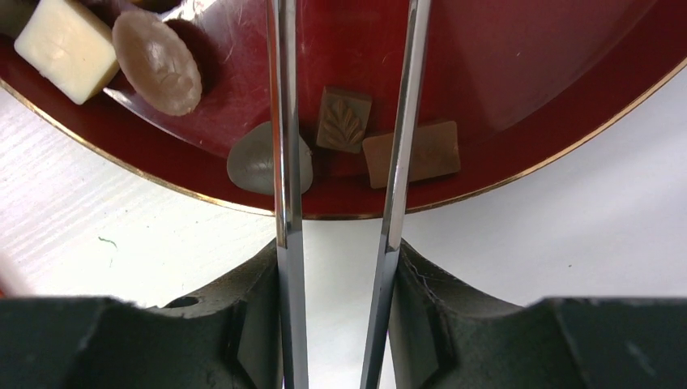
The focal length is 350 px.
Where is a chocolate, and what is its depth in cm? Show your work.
Position in the image: (347, 105)
Opposite edges: (335, 149), (349, 92)
Apparent size = √((349 − 335)² + (149 − 92)²) = 59 px
Real size ≈ 2.2 cm
Depth = focal length × real size ÷ apparent size = 350 × 2.2 ÷ 59 = 13.1 cm
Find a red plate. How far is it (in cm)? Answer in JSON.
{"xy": [544, 66], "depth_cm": 13.7}
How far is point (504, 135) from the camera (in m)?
0.145
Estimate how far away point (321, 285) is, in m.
0.183
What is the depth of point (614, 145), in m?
0.153
